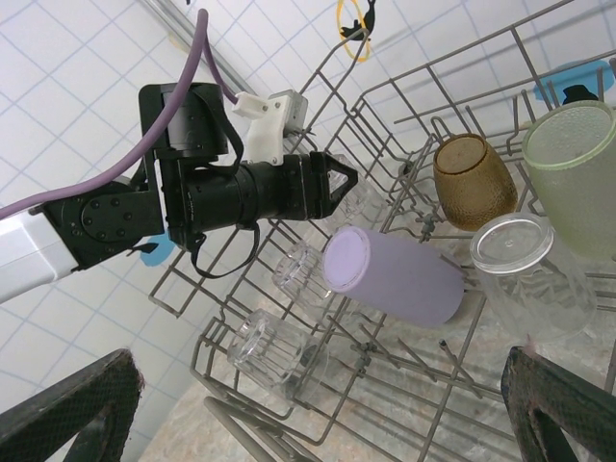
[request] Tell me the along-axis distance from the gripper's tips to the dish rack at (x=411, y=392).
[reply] 8.0 inches
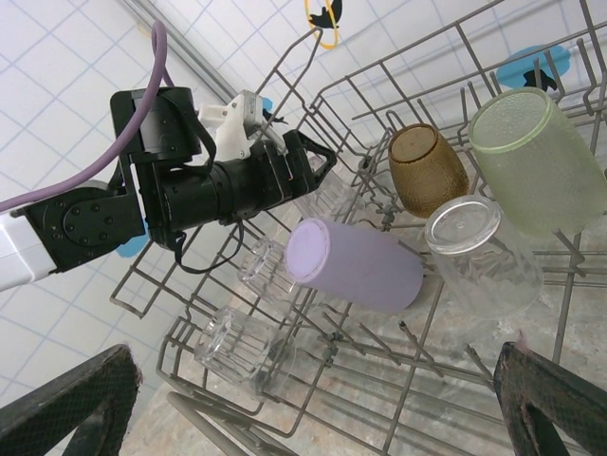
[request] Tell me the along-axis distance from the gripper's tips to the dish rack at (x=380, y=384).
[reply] 8.1 inches
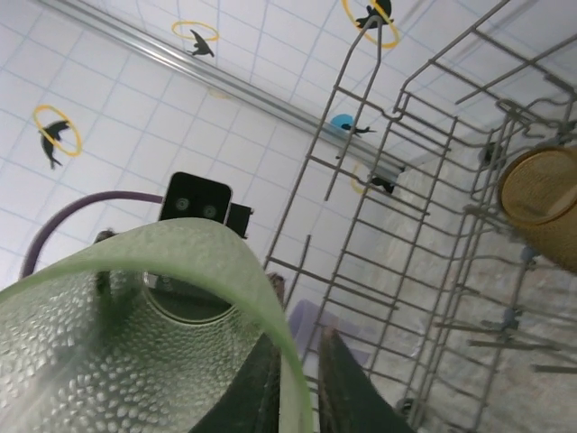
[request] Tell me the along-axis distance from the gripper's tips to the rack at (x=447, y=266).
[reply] 12.3 inches
